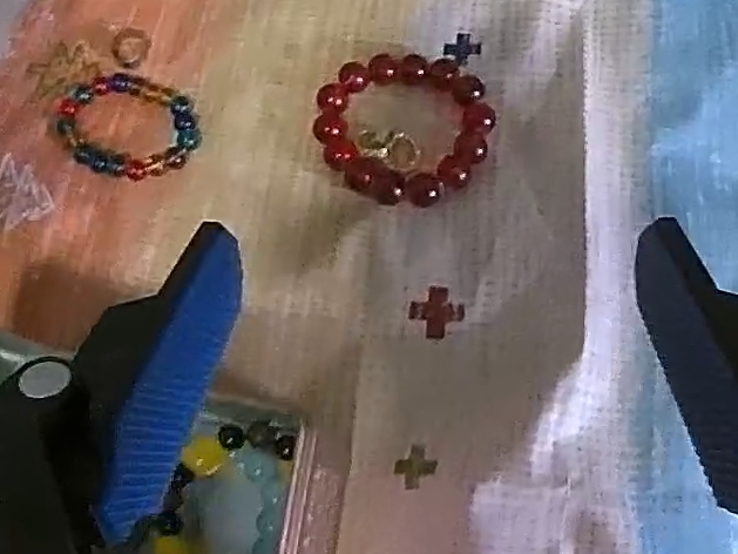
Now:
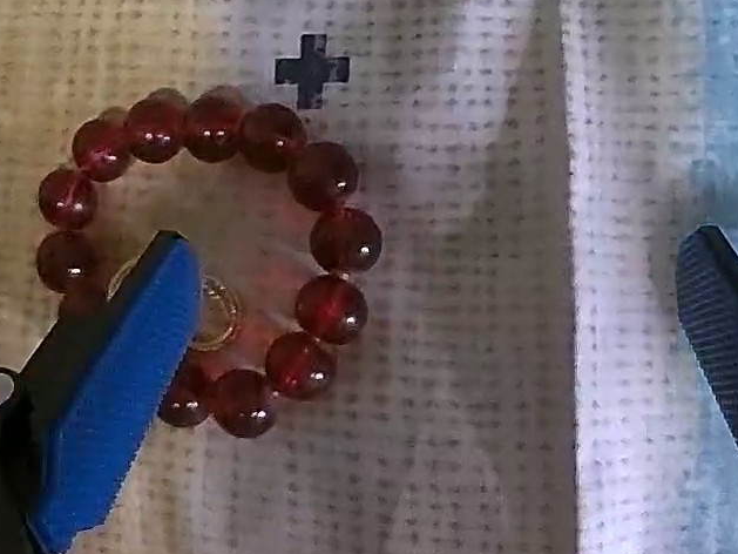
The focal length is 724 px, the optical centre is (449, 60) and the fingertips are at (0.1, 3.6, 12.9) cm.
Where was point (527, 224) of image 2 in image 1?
[565, 118]
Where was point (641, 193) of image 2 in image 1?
[618, 107]
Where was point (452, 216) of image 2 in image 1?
[528, 112]
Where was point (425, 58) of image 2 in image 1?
[518, 43]
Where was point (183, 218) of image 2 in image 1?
[395, 110]
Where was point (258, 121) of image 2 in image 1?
[437, 66]
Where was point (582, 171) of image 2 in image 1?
[590, 98]
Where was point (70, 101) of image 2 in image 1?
[330, 57]
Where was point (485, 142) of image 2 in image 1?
[546, 81]
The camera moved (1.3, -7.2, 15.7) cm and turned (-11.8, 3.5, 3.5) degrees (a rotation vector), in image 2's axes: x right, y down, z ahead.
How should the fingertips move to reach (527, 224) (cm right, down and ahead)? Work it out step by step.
Same point in image 1: (565, 118)
Lens distortion: small
Corrected for the turn = (565, 118) rotated by (11.8, -3.5, -3.5) degrees = (519, -37)
Disparity in y = -37 - 224 = -261 px
Pixels from centre = -37 - 60 = -97 px
Depth = (focal length * move down - pixels from centre * move ahead) / disparity = (724 * (-7.2) - (-97) * 15.7) / (-261) = (-5212.8 - (-1522.9)) / (-261) = -3689.9 / (-261) = 14.1 cm
Right of the camera = (x - centre x) * depth / focal length = (527 - 449) * 14.1 / 724 = 1.5 cm
Down from the camera = (y - centre y) * depth / focal length = (224 - 60) * 14.1 / 724 = 3.2 cm
Offset = (right, down, depth) - fingertips = (1.5, 3.2, 14.1) - (0.1, 3.6, 12.9) = (1.4, -0.4, 1.2) cm
Between the fingers? maybe
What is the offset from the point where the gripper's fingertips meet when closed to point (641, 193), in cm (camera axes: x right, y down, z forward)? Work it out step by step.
Same point in image 1: (618, 107)
Lens distortion: small
Corrected for the turn = (618, 107) rotated by (11.8, -3.5, -3.5) degrees = (571, -52)
Disparity in y = -52 - 193 = -245 px
Pixels from centre = -52 - 60 = -112 px
Depth = (focal length * move down - pixels from centre * move ahead) / disparity = (724 * (-7.2) - (-112) * 15.7) / (-245) = (-5212.8 - (-1758.4)) / (-245) = -3454.4 / (-245) = 14.1 cm
Right of the camera: about 3.9 cm
Down from the camera: about 2.7 cm
Offset = (right, down, depth) - fingertips = (3.9, 2.7, 14.1) - (0.1, 3.6, 12.9) = (3.8, -0.9, 1.2) cm
Between the fingers? maybe
